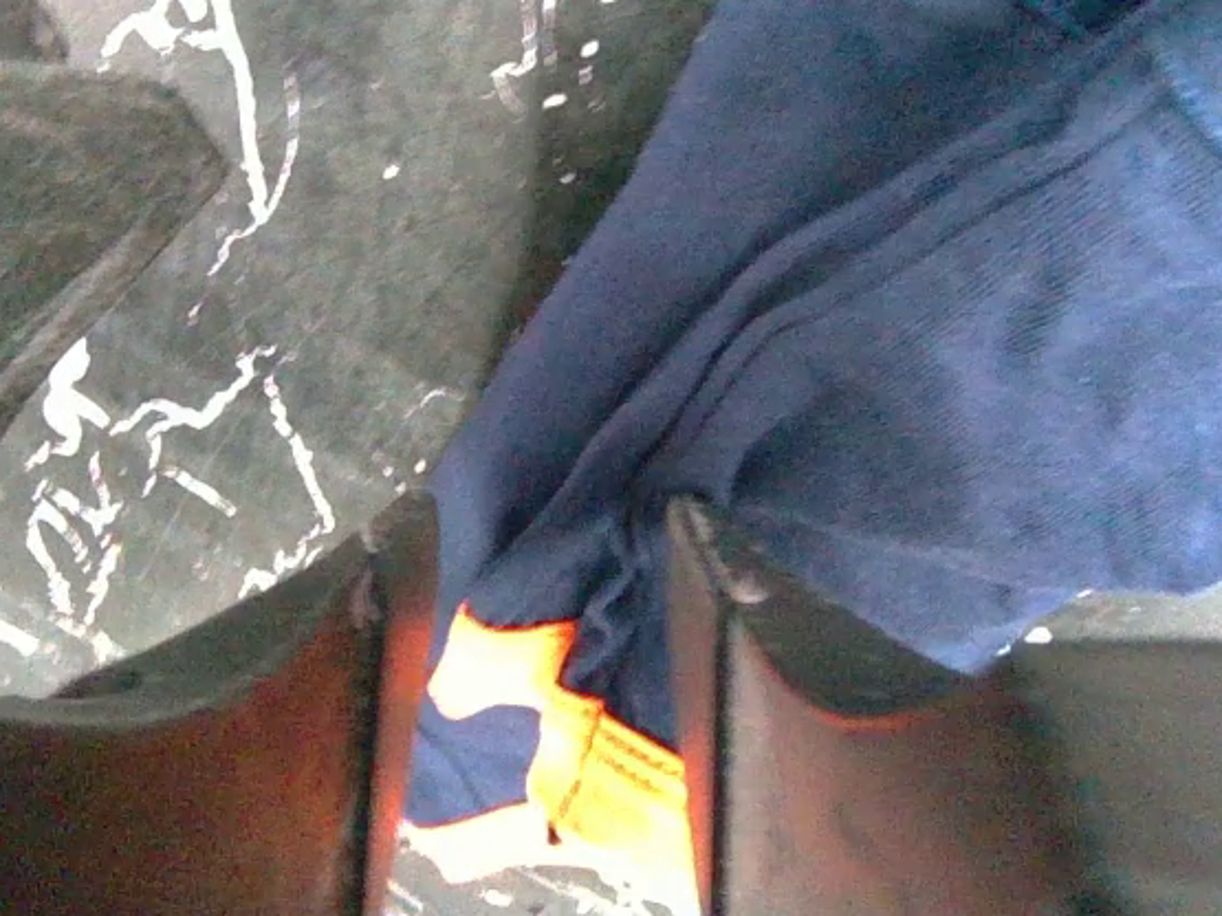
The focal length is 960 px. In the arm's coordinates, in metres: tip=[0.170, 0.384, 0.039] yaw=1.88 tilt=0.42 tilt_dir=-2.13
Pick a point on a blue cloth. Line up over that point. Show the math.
Blue cloth: pixel (1040, 293)
Going straight down, the gripper lands at: (550, 506)
Offset right in the picture ≈ 0.061 m
Offset up in the picture ≈ 0.048 m
Picture right, in the arm's axes = (cos(yaw), sin(yaw)) = (cos(1.88), sin(1.88)) = (-0.304, 0.953)
Picture up, in the arm's axes = (-sin(yaw), cos(yaw)) = (-0.953, -0.304)
Move = offset right × picture right + offset up × picture up = 0.061 × (-0.304, 0.953) + 0.048 × (-0.953, -0.304) = (-0.064, 0.044) m
New position = tip + move = (0.170, 0.384) + (-0.064, 0.044) = (0.106, 0.428) m
Distance to move = √((-0.064)² + 0.044²) = 0.078 m
Lined up before the move (within 0.02 m)? 0.078 ≥ 0.02, so no
